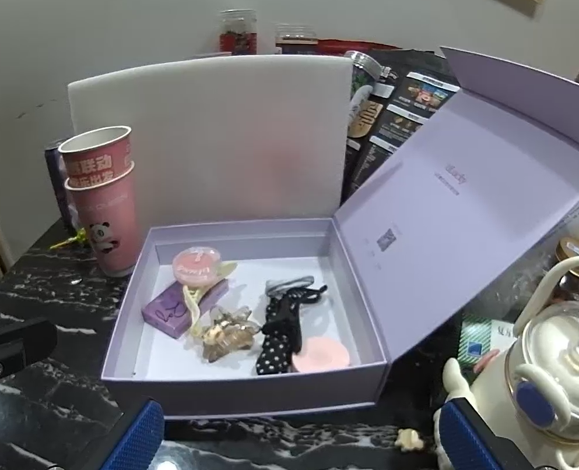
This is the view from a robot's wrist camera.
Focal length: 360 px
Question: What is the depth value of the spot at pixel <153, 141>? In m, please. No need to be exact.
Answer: 0.40 metres

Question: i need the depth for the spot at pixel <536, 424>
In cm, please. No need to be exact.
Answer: 13 centimetres

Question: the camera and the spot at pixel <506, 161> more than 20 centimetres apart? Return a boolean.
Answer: true

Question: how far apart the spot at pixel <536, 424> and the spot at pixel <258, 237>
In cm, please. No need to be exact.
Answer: 36 centimetres

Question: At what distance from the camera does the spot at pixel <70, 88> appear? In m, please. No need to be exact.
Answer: 0.37 metres

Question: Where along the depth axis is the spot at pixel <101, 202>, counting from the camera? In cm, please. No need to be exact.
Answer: 36 centimetres

